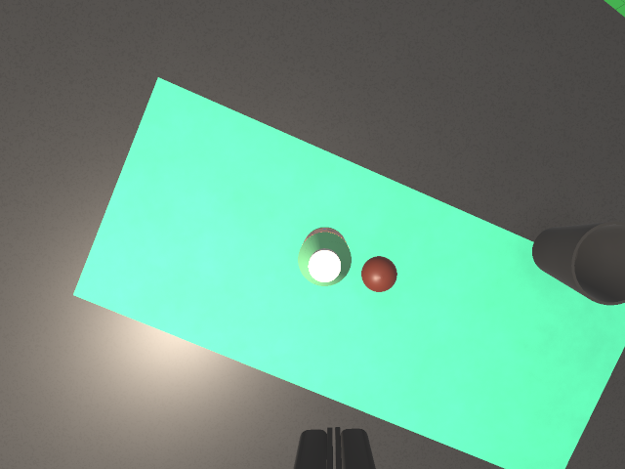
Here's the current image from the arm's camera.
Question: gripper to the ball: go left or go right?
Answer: Right

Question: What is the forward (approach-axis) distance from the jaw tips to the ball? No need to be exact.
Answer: 38 cm

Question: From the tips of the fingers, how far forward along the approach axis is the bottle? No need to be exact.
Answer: 29 cm

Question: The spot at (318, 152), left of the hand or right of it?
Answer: Left

